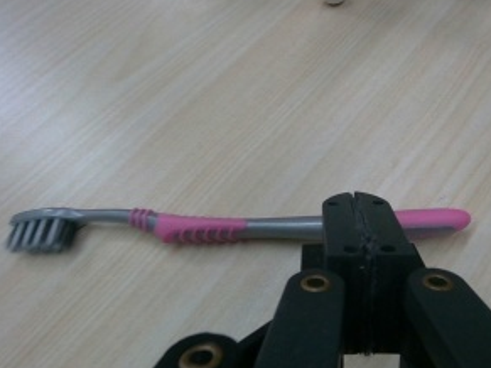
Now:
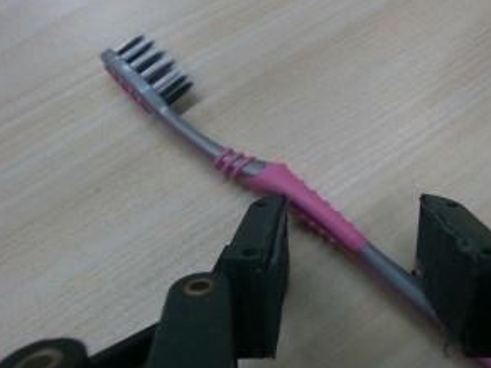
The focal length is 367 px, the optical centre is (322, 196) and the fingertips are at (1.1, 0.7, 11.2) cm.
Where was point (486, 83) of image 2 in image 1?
[323, 70]
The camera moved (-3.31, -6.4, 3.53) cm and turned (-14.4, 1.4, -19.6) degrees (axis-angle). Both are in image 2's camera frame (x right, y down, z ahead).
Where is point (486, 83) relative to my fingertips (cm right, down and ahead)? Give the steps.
Match in image 1: (323, 70)
Lens distortion: small
Corrected for the turn = (323, 70) rotated by (14.4, -1.4, 19.6) degrees = (378, -36)
Disparity in y = -36 - 83 = -119 px
Pixels from centre = -36 - 196 = -232 px
Depth = (focal length * move down - pixels from centre * move ahead) / disparity = (367 * (-6.4) - (-232) * 3.53) / (-119) = (-2348.8 - (-818.96)) / (-119) = -1529.84 / (-119) = 12.9 cm
Right of the camera = (x - centre x) * depth / focal length = (486 - 322) * 12.9 / 367 = 5.8 cm
Down from the camera = (y - centre y) * depth / focal length = (83 - 196) * 12.9 / 367 = -4.0 cm
From the fingertips = (right, down, depth) - fingertips = (5.8, -4.0, 12.9) - (1.1, 0.7, 11.2) = (4.7, -4.7, 1.7) cm
If I closed now, would that point be between the fingertips? no
